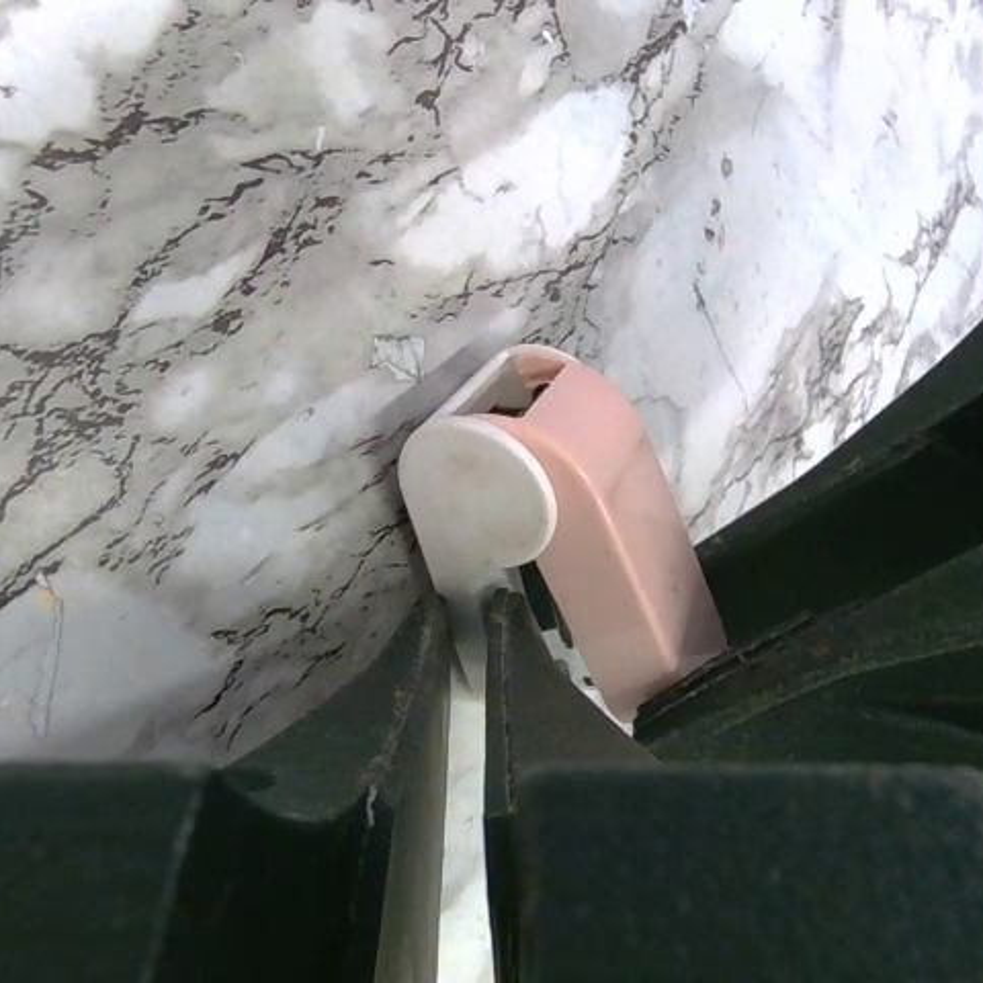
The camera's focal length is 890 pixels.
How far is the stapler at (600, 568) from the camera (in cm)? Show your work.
Actual size ~ 5.6 cm
Opposite edges: (449, 400), (691, 670)
Size in pixels = sqrt((691 - 449)**2 + (670 - 400)**2) = 363 px
Distance from the camera = focal length * actual size / size in pixels = 890 * 5.6 / 363 = 13.7 cm
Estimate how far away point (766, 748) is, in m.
0.136
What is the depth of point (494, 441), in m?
0.124
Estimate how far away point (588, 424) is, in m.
0.130
